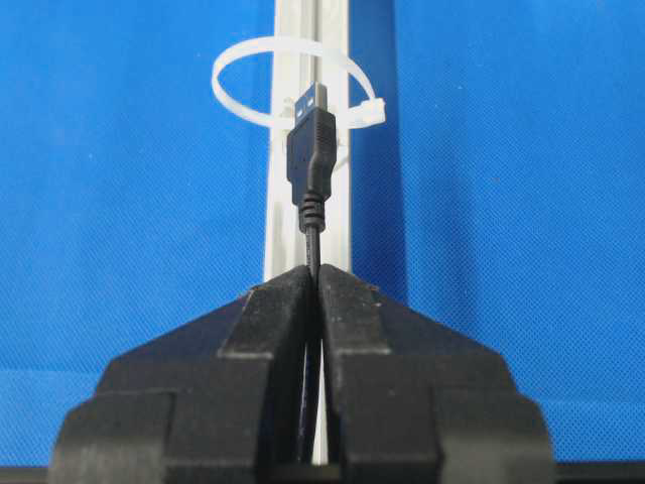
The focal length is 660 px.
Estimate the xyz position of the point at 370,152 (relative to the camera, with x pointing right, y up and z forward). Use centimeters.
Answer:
(2.1, 4.0, 26.4)

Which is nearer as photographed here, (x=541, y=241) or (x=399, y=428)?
(x=399, y=428)

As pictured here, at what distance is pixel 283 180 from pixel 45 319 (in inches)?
3.88

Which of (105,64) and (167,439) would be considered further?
(105,64)

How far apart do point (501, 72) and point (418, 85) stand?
37 mm

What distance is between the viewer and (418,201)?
256 millimetres

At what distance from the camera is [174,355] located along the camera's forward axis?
0.304 ft

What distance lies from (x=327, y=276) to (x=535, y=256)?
0.137 m

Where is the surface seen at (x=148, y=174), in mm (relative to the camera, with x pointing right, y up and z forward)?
(-67, 30, 259)

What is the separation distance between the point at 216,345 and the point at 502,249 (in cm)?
17.5

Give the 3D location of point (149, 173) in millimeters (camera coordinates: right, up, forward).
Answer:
(-67, 31, 259)

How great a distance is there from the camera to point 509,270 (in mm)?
245

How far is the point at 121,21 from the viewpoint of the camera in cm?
29.1

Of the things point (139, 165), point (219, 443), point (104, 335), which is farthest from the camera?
point (139, 165)

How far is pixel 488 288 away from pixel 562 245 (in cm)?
3.5

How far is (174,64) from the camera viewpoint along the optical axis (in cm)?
28.1

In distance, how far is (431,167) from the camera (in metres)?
0.262

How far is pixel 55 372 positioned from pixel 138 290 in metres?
0.039

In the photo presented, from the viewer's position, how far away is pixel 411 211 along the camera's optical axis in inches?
10.00

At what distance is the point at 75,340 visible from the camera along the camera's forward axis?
23.2 centimetres

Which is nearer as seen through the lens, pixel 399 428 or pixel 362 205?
pixel 399 428

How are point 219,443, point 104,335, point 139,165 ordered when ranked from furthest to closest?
1. point 139,165
2. point 104,335
3. point 219,443

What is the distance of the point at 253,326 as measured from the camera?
0.340 ft
